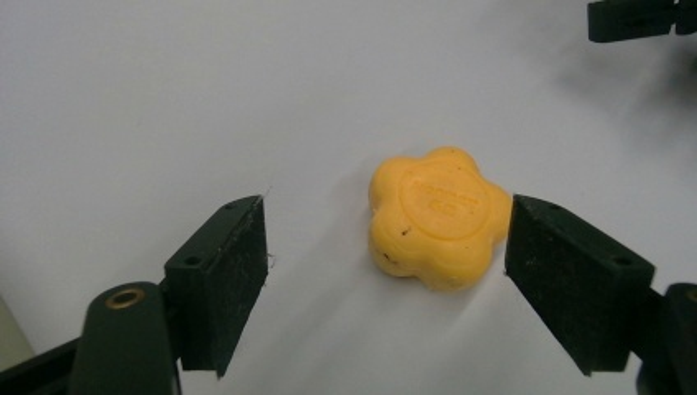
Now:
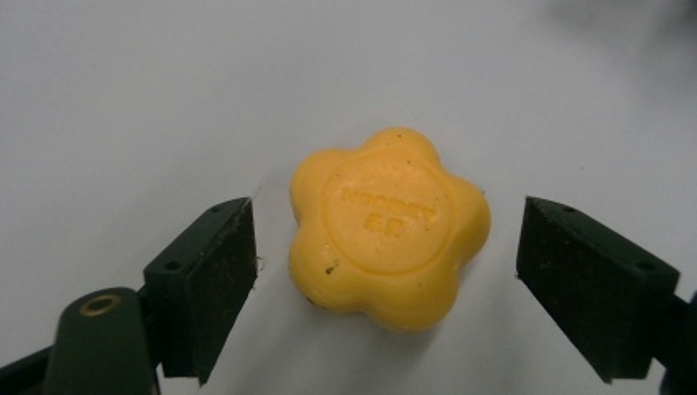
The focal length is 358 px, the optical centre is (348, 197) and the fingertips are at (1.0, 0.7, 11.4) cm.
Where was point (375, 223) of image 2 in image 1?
[436, 206]
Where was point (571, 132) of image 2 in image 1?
[575, 166]
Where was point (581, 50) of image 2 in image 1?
[584, 107]
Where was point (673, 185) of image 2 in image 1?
[654, 212]
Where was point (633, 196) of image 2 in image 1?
[622, 217]
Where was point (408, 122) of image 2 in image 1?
[455, 144]
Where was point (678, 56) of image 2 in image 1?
[659, 120]
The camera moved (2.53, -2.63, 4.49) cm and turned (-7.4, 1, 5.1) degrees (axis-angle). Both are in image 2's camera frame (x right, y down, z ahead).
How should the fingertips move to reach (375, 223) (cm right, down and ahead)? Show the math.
Same point in image 1: (436, 206)
Lens distortion: small
Without the rotation = (436, 206) rotated by (7.4, -1, -5.1) degrees = (428, 152)
Disparity in y = 152 - 223 = -71 px
Pixels from centre = 152 - 197 = -45 px
Depth = (focal length * move down - pixels from centre * move ahead) / disparity = (358 * (-2.63) - (-45) * 4.49) / (-71) = (-941.54 - (-202.05)) / (-71) = -739.49 / (-71) = 10.4 cm
Right of the camera = (x - centre x) * depth / focal length = (375 - 348) * 10.4 / 358 = 0.8 cm
Down from the camera = (y - centre y) * depth / focal length = (223 - 197) * 10.4 / 358 = 0.8 cm
Offset = (right, down, depth) - fingertips = (0.8, 0.8, 10.4) - (1.0, 0.7, 11.4) = (-0.2, 0.1, -1.0) cm
Between the fingers? yes
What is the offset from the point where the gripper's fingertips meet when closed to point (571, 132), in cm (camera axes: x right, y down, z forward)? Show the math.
Same point in image 1: (575, 166)
Lens distortion: small
Without the rotation = (575, 166) rotated by (7.4, -1, -5.1) degrees = (566, 99)
Disparity in y = 99 - 132 = -33 px
Pixels from centre = 99 - 197 = -98 px
Depth = (focal length * move down - pixels from centre * move ahead) / disparity = (358 * (-2.63) - (-98) * 4.49) / (-33) = (-941.54 - (-440.02)) / (-33) = -501.52 / (-33) = 15.2 cm
Right of the camera = (x - centre x) * depth / focal length = (571 - 348) * 15.2 / 358 = 9.5 cm
Down from the camera = (y - centre y) * depth / focal length = (132 - 197) * 15.2 / 358 = -2.8 cm
Offset = (right, down, depth) - fingertips = (9.5, -2.8, 15.2) - (1.0, 0.7, 11.4) = (8.5, -3.5, 3.8) cm
Between the fingers? no
